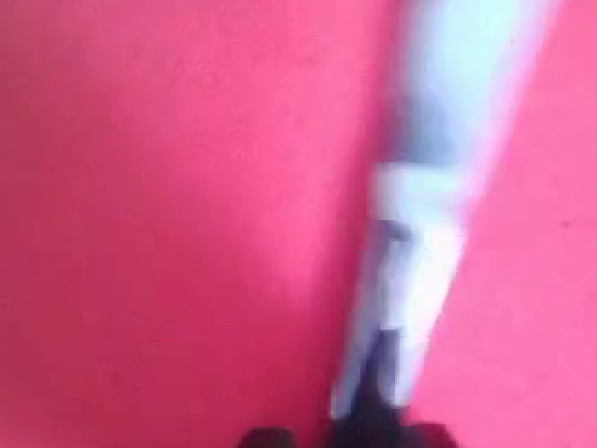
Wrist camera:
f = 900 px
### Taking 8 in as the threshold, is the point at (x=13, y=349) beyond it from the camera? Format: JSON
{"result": false}

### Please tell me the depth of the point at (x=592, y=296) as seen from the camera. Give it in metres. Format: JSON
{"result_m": 0.121}

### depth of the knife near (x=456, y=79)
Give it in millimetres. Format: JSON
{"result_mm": 119}

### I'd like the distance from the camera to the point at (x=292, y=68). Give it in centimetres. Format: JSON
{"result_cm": 11.9}

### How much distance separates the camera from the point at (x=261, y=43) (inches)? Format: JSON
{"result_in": 4.7}

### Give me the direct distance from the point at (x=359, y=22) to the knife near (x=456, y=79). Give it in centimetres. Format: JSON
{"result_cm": 1.5}

